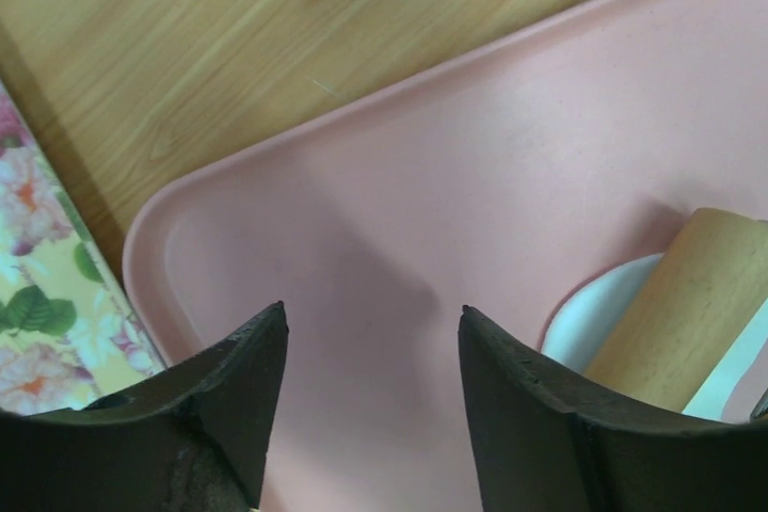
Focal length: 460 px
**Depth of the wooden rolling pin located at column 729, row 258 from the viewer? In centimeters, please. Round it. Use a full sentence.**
From where the picture was taken, the wooden rolling pin is about 14 centimetres away.

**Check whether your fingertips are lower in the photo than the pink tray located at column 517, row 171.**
Yes.

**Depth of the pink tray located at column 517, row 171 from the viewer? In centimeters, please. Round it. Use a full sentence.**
From where the picture was taken, the pink tray is about 16 centimetres away.

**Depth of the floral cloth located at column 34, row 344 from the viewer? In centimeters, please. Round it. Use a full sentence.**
From where the picture was taken, the floral cloth is about 17 centimetres away.

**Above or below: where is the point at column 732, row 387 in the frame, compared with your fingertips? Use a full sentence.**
The point at column 732, row 387 appears below the fingertips in the frame.

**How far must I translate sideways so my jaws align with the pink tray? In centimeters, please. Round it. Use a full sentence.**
With respect to the gripper tips, the lateral displacement of the pink tray is 5 centimetres right.

